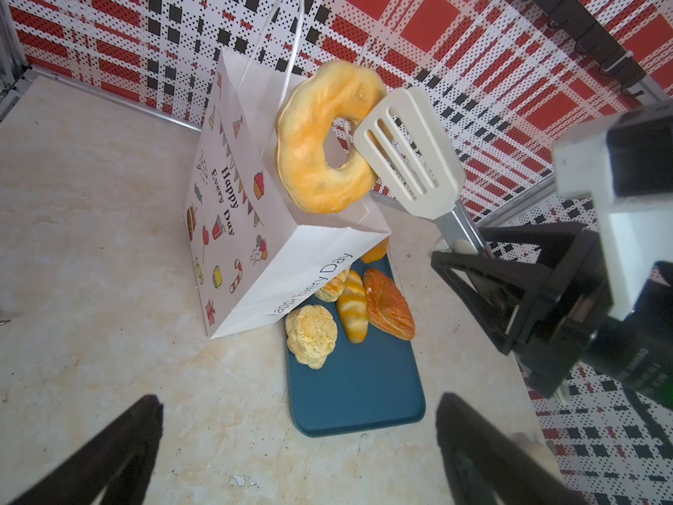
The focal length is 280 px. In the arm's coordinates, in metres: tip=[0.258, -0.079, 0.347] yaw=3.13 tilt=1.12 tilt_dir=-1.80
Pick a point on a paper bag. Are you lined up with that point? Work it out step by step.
Paper bag: pixel (230, 227)
Where the gripper would land if lowered straight down: (183, 448)
Gap right in the image ≈ -0.009 m, ignoring height (the point only appears right of the landing spot because of the viewpoint)
Gap up in the image ≈ 0.187 m
Image right, in the arm's axes = (cos(yaw), sin(yaw)) = (cos(3.13), sin(3.13)) = (-1.000, 0.012)
Image up, in the arm's axes = (-sin(yaw), cos(yaw)) = (-0.012, -1.000)
Move = gap right × image right + gap up × image up = -0.009 × (-1.000, 0.012) + 0.187 × (-0.012, -1.000) = (0.007, -0.187) m
Target = tip + move = (0.258, -0.079) + (0.007, -0.187) = (0.265, -0.266) m
Distance to move = √(0.007² + (-0.187)²) = 0.187 m
Lined up (within 0.02 m)? 0.187 ≥ 0.02, so no
